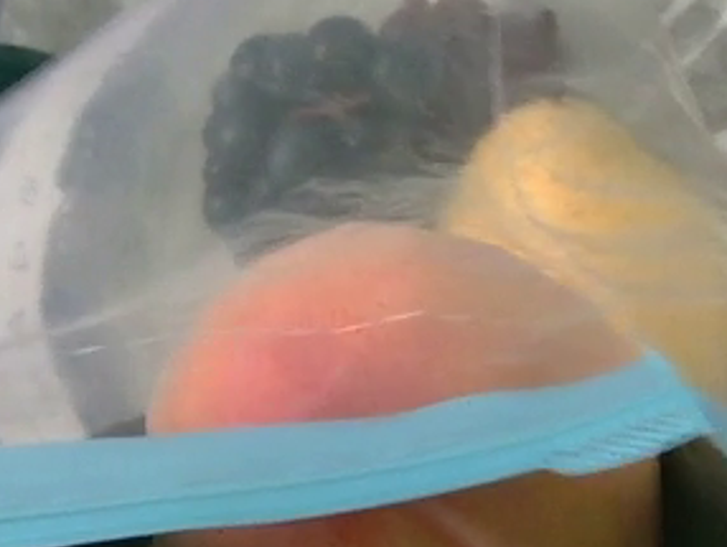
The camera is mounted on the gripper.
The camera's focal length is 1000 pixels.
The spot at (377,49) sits 31.3 centimetres from the camera.
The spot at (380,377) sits 11.4 centimetres from the camera.
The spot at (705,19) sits 26.4 centimetres from the camera.
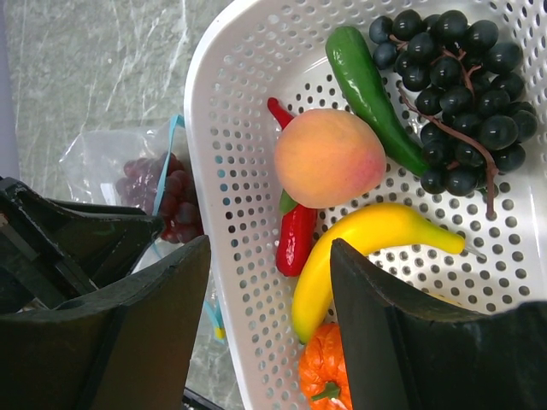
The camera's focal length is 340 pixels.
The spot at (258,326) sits 28.1 centimetres from the camera.
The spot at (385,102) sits 23.7 centimetres from the camera.
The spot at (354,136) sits 21.4 centimetres from the camera.
